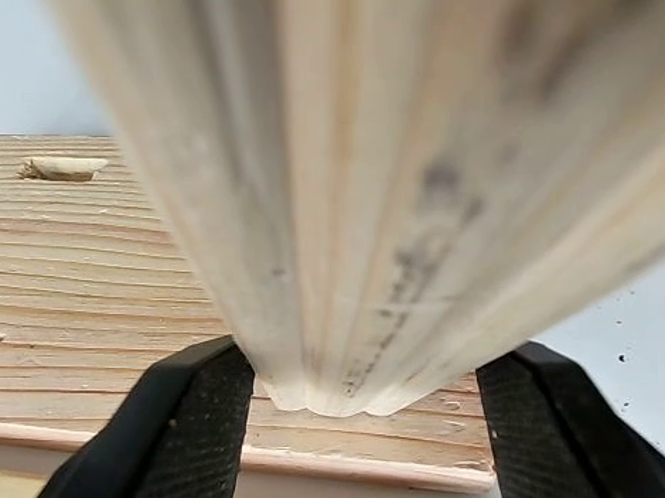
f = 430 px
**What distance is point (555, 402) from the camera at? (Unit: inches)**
I'd say 2.4in.

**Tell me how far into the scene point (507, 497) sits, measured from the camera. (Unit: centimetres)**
Looks like 7.1cm.

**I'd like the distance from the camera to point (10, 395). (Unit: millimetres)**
I'd say 127mm.

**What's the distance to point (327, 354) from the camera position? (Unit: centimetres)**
I'd say 7.4cm.

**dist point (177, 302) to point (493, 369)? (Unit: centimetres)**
roughly 10.2cm

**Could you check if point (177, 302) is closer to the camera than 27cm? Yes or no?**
yes

